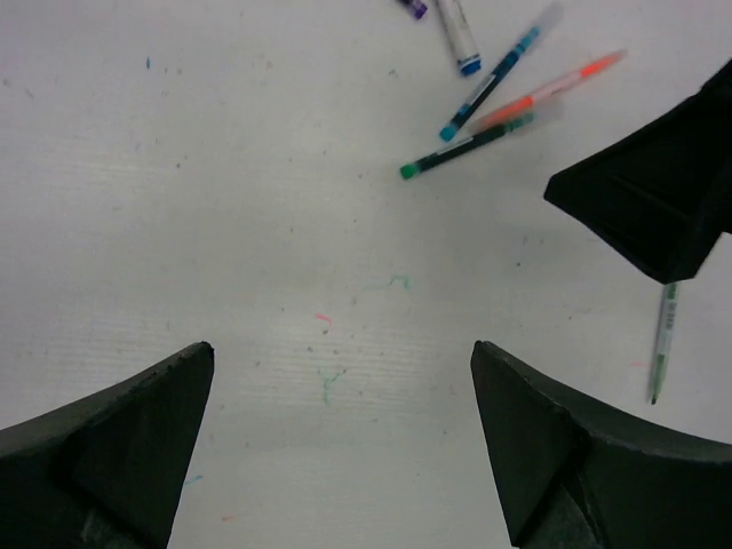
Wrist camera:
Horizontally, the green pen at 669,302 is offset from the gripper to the right.
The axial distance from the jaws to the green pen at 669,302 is 0.156 m.
